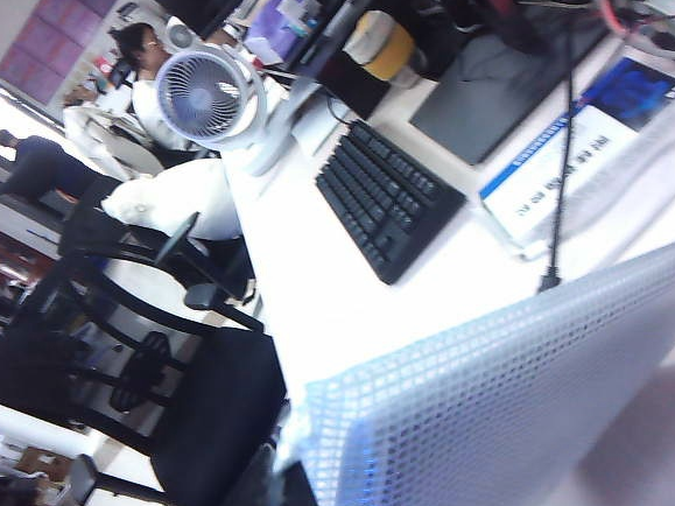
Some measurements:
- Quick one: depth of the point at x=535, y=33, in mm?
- 642 millimeters.
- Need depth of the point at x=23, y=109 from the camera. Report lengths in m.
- 4.819 meters.
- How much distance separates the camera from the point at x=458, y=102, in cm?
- 72.0 centimeters.
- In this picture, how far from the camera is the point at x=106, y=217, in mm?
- 2139 millimeters.
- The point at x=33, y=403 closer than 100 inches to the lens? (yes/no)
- Yes.
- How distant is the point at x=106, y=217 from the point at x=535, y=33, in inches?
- 75.0 inches.
